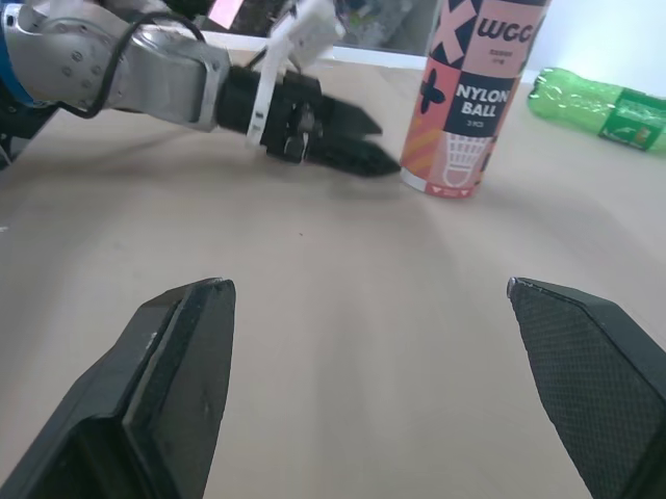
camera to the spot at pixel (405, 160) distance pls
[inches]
12.8 inches.
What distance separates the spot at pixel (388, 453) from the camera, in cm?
15.0 centimetres.
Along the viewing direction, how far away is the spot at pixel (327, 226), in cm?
26.3 centimetres.
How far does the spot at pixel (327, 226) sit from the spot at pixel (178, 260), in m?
0.094 metres.
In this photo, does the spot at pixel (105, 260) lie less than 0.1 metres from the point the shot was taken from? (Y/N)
N.
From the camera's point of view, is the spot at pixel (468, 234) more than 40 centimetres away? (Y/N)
N.
